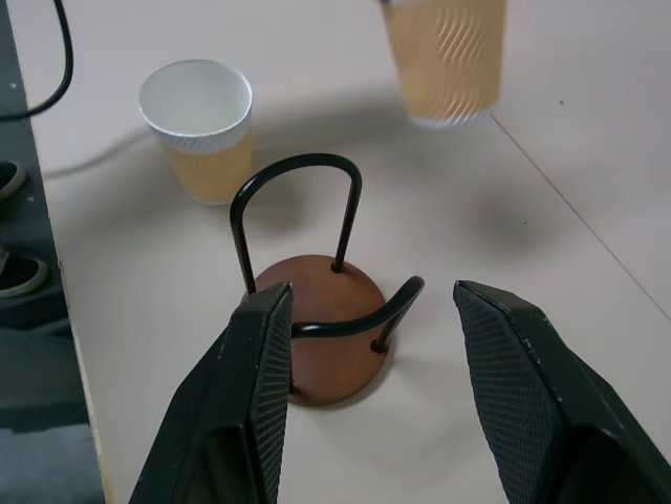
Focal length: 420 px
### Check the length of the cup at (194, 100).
99 millimeters, roughly.

